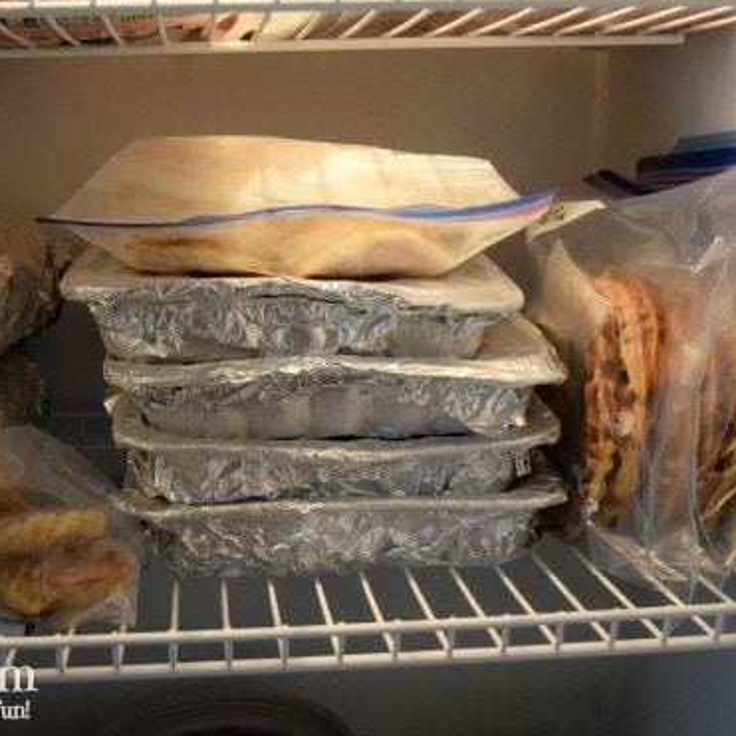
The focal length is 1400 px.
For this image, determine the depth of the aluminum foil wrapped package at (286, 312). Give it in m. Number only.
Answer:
0.705
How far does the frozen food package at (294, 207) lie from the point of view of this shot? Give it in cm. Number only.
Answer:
71.1
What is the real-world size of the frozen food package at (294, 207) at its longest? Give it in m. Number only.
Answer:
0.260
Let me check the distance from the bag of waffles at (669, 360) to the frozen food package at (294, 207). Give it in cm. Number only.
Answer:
20.8
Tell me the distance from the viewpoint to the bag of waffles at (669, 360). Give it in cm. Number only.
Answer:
71.7
